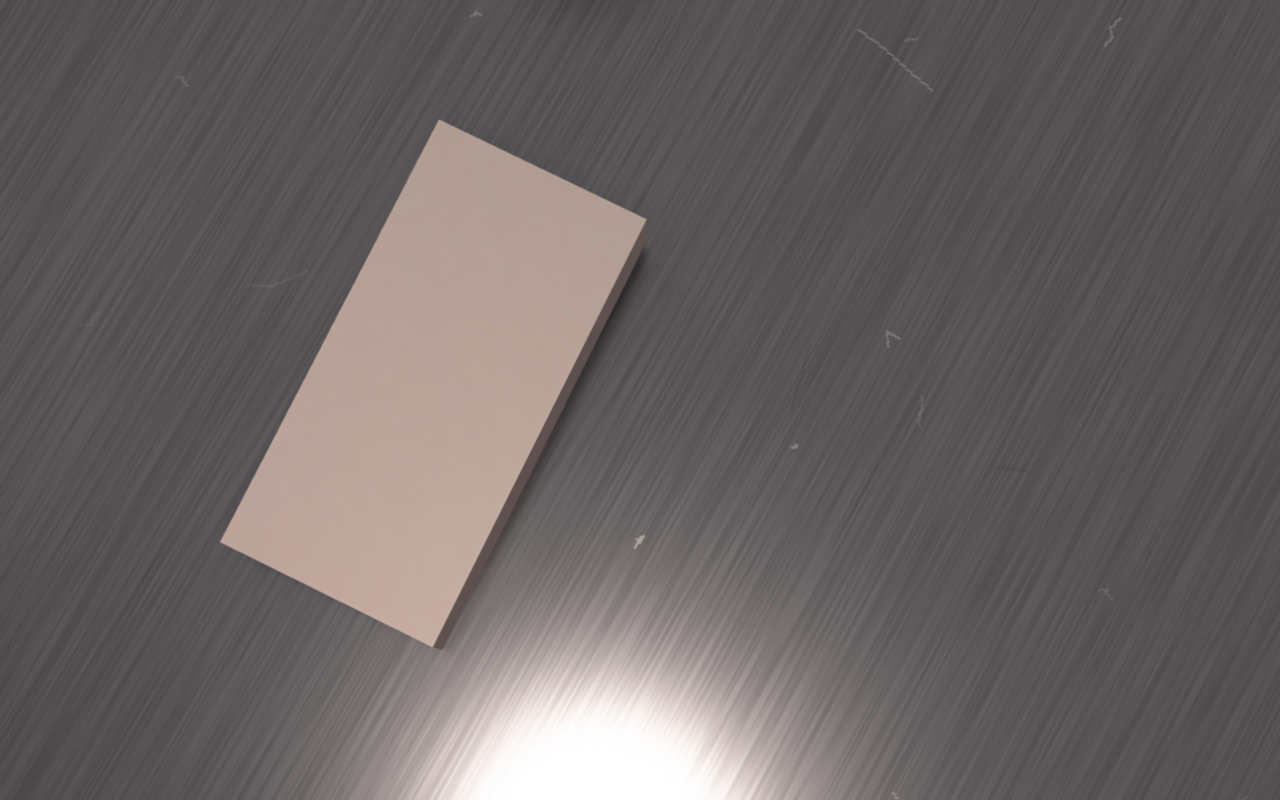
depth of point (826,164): 0.485 m
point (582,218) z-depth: 0.457 m
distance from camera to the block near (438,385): 0.451 m
